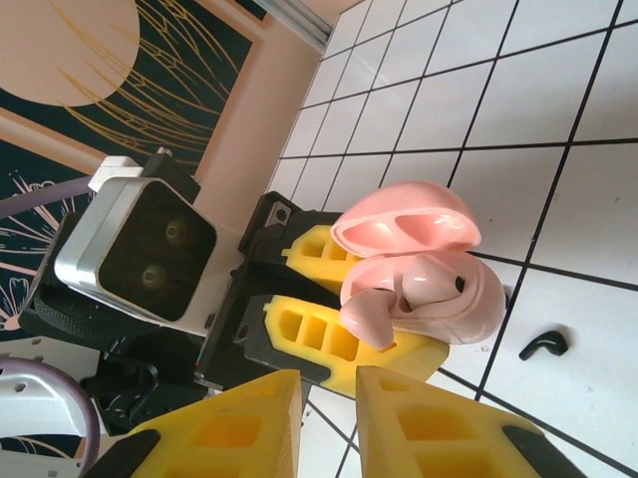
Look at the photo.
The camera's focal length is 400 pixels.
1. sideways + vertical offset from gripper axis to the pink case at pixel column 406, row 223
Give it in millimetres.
Shift 23 mm right and 26 mm up.
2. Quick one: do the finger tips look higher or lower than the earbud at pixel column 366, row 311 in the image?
The finger tips are lower in the image.
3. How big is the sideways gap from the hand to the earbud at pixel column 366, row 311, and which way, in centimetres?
1.1 cm right, more or less.
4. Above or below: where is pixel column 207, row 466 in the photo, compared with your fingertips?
Pixel column 207, row 466 appears below the fingertips in the photo.
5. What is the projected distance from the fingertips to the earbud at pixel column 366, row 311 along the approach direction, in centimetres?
2.4 cm more.
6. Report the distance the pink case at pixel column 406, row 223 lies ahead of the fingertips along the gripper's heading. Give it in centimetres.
About 3.7 cm.
